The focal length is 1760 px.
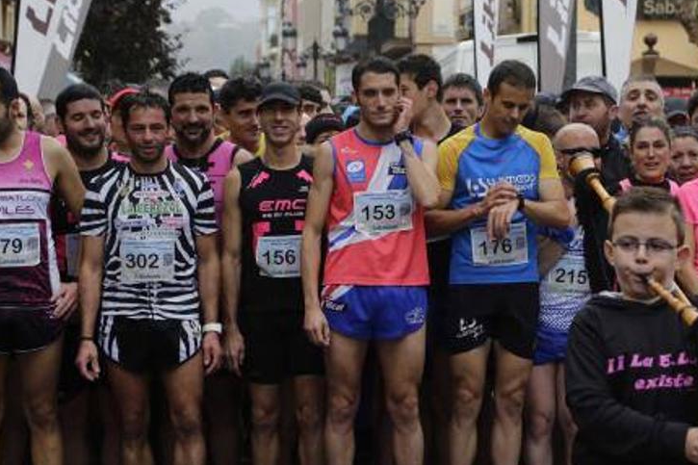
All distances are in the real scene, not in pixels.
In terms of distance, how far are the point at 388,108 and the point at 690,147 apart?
5.35 feet

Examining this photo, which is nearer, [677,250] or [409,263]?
[677,250]

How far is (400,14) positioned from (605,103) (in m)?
40.7

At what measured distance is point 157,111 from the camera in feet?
25.5

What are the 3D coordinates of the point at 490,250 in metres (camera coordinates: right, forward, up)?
(0.63, 7.87, -0.08)

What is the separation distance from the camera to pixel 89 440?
8.44 metres

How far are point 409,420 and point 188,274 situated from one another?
1167 millimetres

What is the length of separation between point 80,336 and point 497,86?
215cm

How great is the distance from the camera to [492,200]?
7.64 metres

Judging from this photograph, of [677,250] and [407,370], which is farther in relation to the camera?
[407,370]

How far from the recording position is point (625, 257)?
466 centimetres

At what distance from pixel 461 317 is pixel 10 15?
133 ft

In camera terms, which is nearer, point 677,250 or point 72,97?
point 677,250

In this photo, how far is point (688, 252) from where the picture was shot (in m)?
7.40

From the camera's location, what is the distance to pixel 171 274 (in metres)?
7.76

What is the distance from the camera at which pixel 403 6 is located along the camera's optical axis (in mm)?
50129

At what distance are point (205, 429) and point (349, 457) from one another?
0.86 m

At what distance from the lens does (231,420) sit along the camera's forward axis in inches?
329

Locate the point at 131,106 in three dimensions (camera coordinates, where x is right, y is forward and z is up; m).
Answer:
(-0.95, 7.78, 0.55)

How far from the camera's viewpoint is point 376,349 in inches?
315

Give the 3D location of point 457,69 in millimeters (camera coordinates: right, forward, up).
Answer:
(1698, 27517, 2542)
